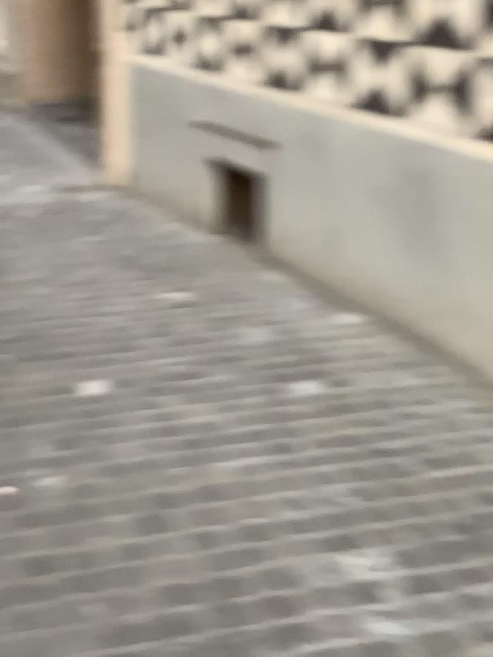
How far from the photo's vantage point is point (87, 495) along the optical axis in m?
3.10

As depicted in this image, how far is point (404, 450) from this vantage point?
3.38 m

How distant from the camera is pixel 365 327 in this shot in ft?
14.7

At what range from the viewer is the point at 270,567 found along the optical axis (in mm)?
2760

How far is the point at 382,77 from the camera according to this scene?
14.1 ft

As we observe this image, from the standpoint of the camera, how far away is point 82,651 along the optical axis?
2445 mm

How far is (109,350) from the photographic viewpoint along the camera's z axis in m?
4.18

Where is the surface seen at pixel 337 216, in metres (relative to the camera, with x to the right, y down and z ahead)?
(0.36, -0.44, 4.78)

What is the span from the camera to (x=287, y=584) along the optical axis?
269 cm

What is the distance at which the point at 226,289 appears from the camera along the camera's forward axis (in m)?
4.91
